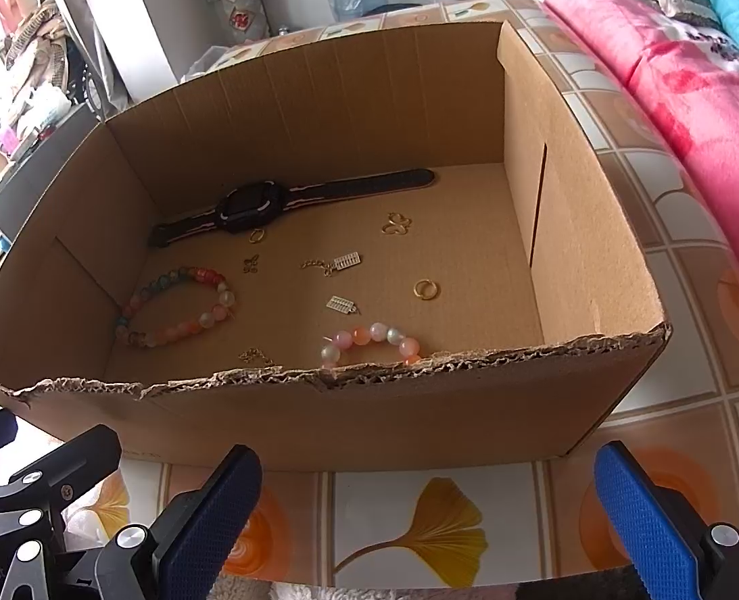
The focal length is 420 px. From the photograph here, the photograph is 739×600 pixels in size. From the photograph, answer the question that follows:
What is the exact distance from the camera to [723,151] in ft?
0.723

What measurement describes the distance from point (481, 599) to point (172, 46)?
2.007m

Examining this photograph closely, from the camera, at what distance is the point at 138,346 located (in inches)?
10.03

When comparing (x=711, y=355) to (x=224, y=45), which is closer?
(x=711, y=355)

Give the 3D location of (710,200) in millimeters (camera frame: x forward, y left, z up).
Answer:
(225, -247, 82)

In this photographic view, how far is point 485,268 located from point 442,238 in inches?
1.35

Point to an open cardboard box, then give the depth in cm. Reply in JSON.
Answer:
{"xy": [351, 412], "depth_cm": 10.4}

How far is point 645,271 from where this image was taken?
7.8 centimetres

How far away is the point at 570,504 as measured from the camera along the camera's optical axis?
0.147 metres

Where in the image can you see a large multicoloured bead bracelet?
(179,307)

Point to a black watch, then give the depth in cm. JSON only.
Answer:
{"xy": [257, 209], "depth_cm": 28.2}

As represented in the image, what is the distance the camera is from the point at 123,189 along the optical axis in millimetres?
281

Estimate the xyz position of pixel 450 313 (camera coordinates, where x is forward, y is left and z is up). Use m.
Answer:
(0.215, -0.042, -0.007)

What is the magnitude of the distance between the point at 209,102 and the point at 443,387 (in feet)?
0.860

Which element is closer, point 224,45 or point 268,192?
point 268,192

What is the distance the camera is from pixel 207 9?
5.154ft

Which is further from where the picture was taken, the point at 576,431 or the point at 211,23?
the point at 211,23

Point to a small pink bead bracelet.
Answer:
(372,341)

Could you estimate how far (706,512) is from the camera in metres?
0.117

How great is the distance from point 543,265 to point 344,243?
0.126 metres

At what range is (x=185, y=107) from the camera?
0.833 ft
